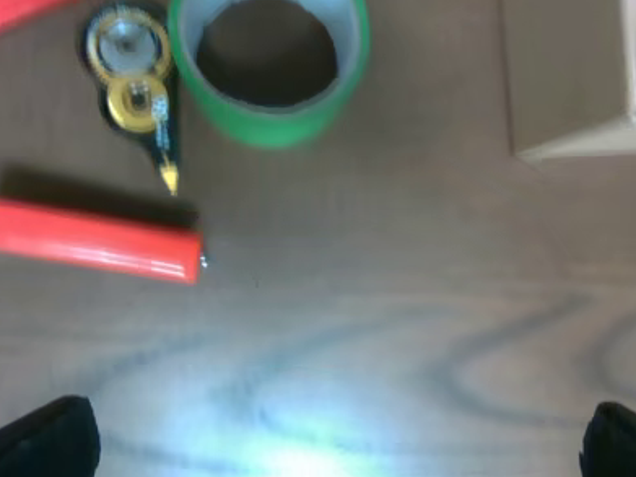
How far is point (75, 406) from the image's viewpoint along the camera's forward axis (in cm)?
9.2

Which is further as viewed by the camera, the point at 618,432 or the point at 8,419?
the point at 8,419

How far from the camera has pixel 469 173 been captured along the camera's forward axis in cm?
32.0

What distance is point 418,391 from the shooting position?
0.302 m

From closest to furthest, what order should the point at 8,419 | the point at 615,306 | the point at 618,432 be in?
the point at 618,432 < the point at 8,419 < the point at 615,306

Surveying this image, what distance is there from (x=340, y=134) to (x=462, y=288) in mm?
117

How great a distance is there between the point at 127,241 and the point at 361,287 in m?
0.129

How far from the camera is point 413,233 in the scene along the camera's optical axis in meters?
0.311

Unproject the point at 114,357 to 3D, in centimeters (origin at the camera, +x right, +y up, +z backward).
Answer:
(-10.6, -6.2, -28.0)

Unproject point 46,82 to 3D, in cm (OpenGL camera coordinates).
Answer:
(-14.5, 8.4, -28.8)

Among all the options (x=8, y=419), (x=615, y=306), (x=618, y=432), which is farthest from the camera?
(x=615, y=306)

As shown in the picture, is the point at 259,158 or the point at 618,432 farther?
the point at 259,158

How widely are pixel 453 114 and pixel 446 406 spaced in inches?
6.88

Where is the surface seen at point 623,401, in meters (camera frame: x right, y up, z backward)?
(0.192, -0.102, -0.321)

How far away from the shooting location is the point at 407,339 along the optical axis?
304 millimetres

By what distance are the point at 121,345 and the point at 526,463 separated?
24.1 centimetres

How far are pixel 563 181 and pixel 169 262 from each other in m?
0.244

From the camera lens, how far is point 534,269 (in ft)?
1.052

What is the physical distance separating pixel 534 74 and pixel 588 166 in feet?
0.279

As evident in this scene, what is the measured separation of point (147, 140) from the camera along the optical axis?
0.262 m

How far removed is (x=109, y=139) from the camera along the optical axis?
0.952 feet

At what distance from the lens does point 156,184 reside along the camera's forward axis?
0.292m
